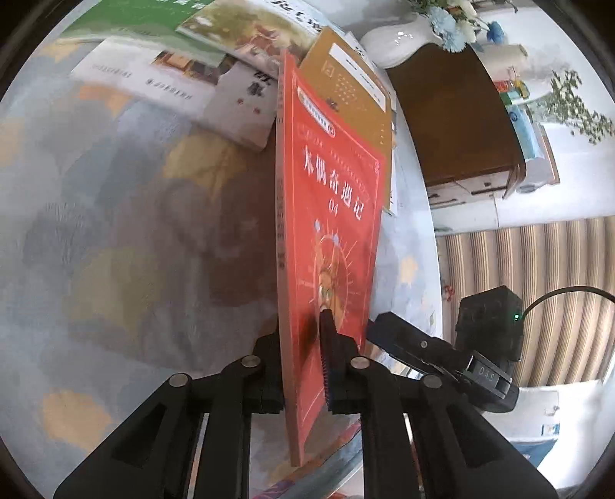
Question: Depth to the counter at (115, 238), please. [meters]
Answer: 0.093 m

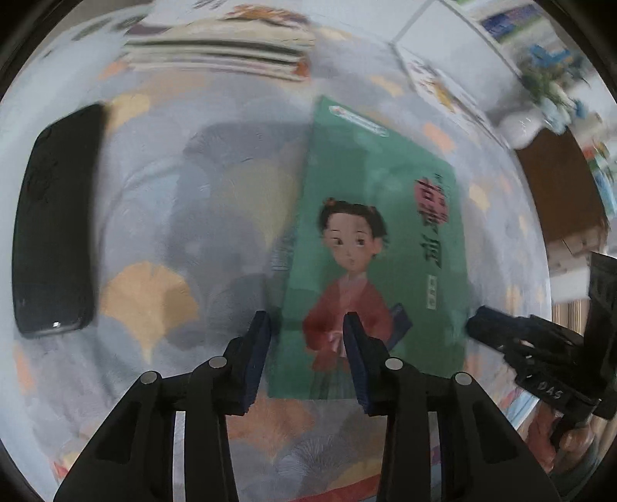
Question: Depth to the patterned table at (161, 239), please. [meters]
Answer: 0.114 m

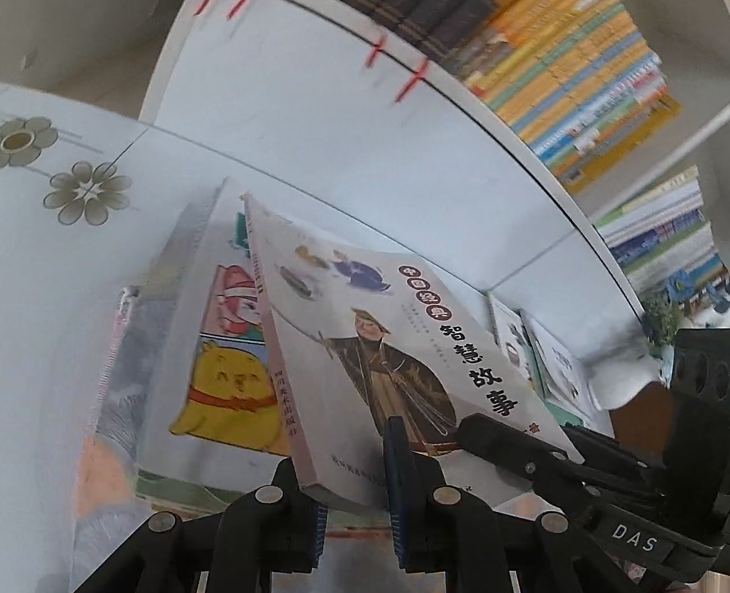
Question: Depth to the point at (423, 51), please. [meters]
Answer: 0.253 m

